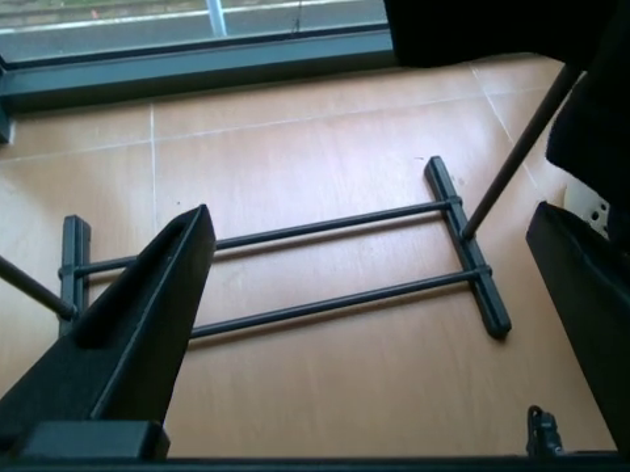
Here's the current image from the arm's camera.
For the surface at column 37, row 148 versus the surface at column 253, row 418, the deeper object is the surface at column 37, row 148.
The real-world distance between the surface at column 214, row 445 and the surface at column 445, row 151 is approximately 768 mm.
The 3D distance between the surface at column 236, row 75 and the surface at column 360, row 320 comes to 648 mm.
In this photo, of the surface at column 445, row 151 and the surface at column 214, row 445, the more distant one is the surface at column 445, row 151.
Along the optical axis, the surface at column 240, row 30 is offset behind the surface at column 360, row 320 by 240 mm.
